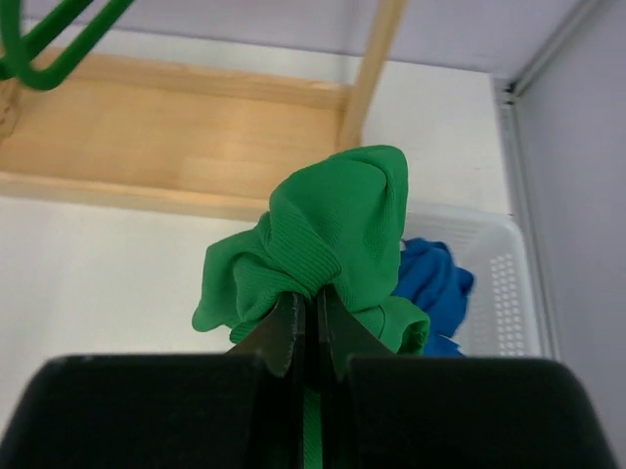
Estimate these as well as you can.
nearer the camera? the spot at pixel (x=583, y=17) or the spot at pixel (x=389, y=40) The spot at pixel (x=389, y=40).
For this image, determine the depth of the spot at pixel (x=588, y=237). 57.0cm.
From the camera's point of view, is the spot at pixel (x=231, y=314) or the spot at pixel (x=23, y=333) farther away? The spot at pixel (x=23, y=333).
